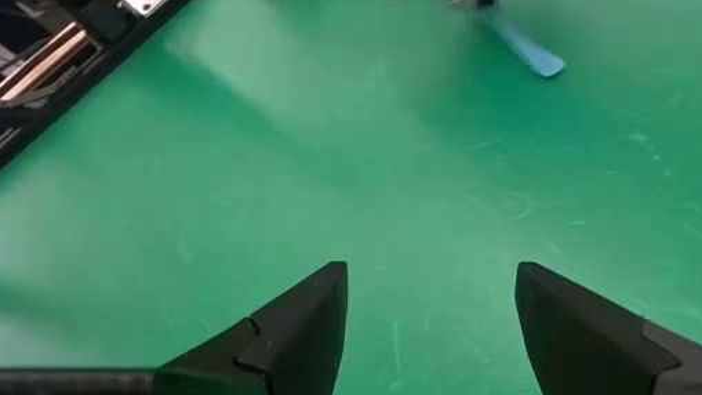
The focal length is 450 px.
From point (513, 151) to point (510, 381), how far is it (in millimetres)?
152

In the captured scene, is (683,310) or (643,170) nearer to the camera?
(683,310)

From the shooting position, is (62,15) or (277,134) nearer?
(277,134)

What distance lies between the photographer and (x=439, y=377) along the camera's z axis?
0.25 metres

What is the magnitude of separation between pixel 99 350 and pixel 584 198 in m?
0.38

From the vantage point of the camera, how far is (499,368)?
243mm

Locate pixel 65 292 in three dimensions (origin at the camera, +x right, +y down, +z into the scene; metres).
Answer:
(-0.250, 0.083, 0.415)

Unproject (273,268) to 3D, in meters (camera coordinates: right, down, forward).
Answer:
(-0.056, 0.053, 0.337)

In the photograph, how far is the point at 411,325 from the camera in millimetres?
275

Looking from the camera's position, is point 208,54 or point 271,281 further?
point 208,54

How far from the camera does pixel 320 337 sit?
0.08 m

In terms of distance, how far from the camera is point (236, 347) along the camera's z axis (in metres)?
0.07

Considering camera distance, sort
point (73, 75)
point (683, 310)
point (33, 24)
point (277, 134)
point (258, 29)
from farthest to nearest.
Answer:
point (33, 24)
point (73, 75)
point (258, 29)
point (277, 134)
point (683, 310)

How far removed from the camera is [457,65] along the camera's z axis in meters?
0.36

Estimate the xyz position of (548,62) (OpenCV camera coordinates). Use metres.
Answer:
(0.149, -0.101, 0.326)

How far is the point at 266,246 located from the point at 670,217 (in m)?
0.27

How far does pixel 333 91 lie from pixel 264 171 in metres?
0.09

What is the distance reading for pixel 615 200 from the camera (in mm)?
260

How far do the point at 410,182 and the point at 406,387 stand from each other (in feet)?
0.46

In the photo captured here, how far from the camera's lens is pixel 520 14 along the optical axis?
0.36 m

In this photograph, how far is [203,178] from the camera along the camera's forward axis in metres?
0.41

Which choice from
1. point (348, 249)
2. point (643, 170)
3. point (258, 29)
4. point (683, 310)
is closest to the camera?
point (683, 310)

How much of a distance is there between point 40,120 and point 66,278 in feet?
0.77
